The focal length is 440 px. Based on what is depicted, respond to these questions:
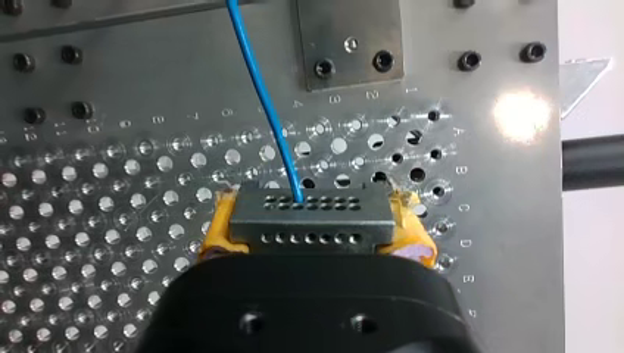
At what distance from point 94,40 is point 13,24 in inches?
2.03

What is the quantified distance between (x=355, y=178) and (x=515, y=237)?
0.098m

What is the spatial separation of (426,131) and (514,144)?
0.160 ft

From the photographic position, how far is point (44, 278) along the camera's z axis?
0.275 meters

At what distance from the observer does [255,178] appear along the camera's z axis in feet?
0.844

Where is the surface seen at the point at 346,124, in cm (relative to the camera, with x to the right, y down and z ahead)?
(1.9, -3.8, 26.0)

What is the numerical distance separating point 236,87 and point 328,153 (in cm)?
6.5

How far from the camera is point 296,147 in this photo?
0.265 meters

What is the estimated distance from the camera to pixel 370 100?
0.255m

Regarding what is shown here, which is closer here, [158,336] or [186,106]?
[158,336]

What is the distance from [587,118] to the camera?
26.6 cm

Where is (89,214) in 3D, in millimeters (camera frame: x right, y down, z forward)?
(-135, 15, 267)

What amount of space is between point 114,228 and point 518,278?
0.242 meters

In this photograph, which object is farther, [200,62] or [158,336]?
[200,62]

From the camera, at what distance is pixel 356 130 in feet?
0.851

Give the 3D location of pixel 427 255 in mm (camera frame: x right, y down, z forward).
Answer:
(29, 17, 114)

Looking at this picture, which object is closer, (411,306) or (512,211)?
(411,306)

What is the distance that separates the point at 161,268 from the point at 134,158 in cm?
6.8

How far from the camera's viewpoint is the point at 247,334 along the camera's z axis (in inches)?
2.79

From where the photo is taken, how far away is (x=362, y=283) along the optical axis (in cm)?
8.2

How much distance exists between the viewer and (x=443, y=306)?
0.078 metres
